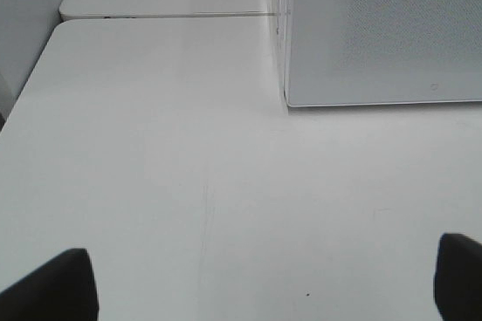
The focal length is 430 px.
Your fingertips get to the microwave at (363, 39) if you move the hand 0.107 m to the right, 0.036 m up and 0.374 m forward.
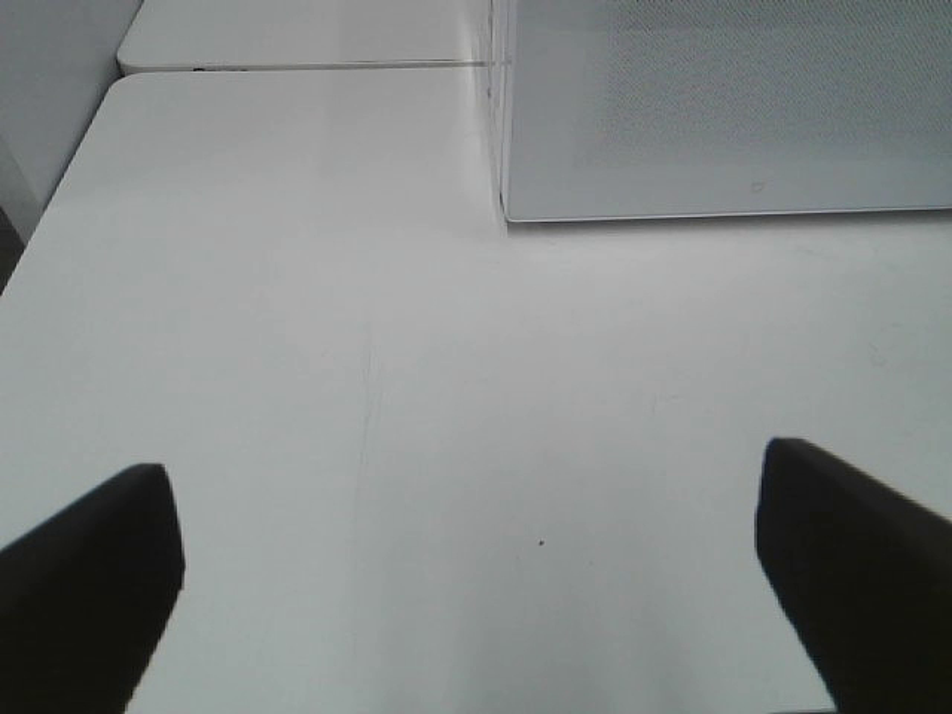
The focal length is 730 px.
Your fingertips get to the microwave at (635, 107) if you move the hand 0.107 m to the right, 0.036 m up and 0.374 m forward.
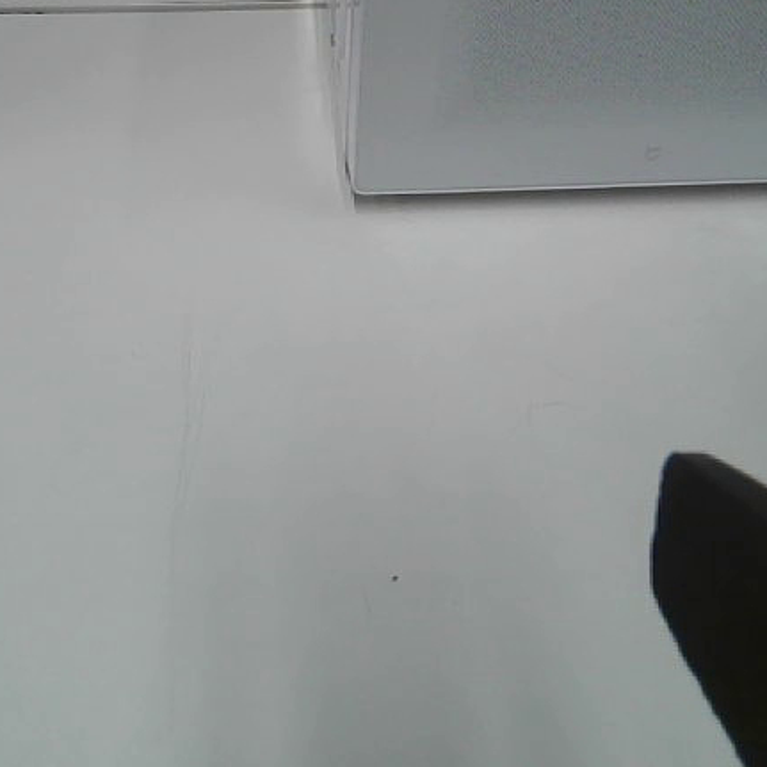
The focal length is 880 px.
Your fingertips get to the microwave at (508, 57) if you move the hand 0.107 m to the right, 0.036 m up and 0.374 m forward.
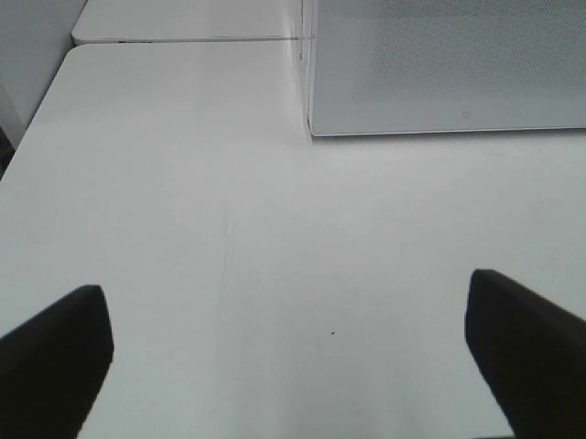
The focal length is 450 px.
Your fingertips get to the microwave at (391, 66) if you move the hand 0.106 m to the right, 0.036 m up and 0.373 m forward.
